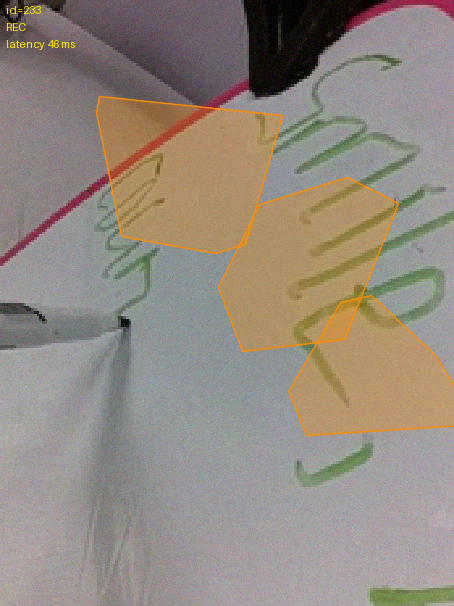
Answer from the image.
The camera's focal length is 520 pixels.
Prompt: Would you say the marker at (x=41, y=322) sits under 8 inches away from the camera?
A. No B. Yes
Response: B

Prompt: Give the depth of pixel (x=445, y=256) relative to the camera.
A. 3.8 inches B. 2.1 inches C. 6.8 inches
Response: A

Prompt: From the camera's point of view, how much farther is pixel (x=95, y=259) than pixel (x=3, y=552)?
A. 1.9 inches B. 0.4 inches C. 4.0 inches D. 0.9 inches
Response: A

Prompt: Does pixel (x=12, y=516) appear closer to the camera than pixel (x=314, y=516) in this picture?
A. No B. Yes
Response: A

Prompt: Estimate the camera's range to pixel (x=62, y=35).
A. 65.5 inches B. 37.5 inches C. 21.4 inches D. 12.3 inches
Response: C

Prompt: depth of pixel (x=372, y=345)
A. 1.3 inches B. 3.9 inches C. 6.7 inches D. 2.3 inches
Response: B

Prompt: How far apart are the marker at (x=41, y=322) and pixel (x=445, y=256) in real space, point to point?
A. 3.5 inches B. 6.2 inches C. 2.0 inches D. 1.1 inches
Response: A

